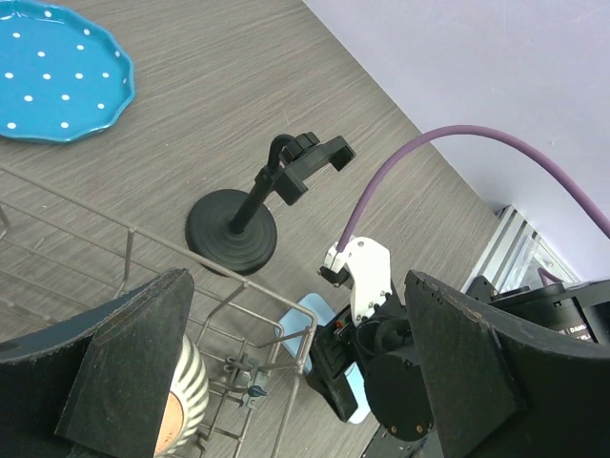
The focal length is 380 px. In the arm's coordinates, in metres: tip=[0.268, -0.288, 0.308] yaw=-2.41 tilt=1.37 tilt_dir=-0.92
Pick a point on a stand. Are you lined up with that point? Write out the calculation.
Stand: pixel (232, 234)
Going straight down, the gripper lands at: (187, 366)
Offset right in the picture ≈ 0.028 m
Offset up in the picture ≈ 0.148 m
Picture right, in the arm's axes = (cos(yaw), sin(yaw)) = (cos(-2.41), sin(-2.41)) = (-0.744, -0.668)
Picture up, in the arm's axes = (-sin(yaw), cos(yaw)) = (0.668, -0.744)
Move = offset right · picture right + offset up · picture up = 0.028 · (-0.744, -0.668) + 0.148 · (0.668, -0.744) = (0.078, -0.129) m
Goal = tip + move = (0.268, -0.288) + (0.078, -0.129) = (0.346, -0.417) m
Length of the move = √(0.078² + (-0.129)²) = 0.151 m
Lined up (within 0.02 m)? 0.151 ≥ 0.02, so no
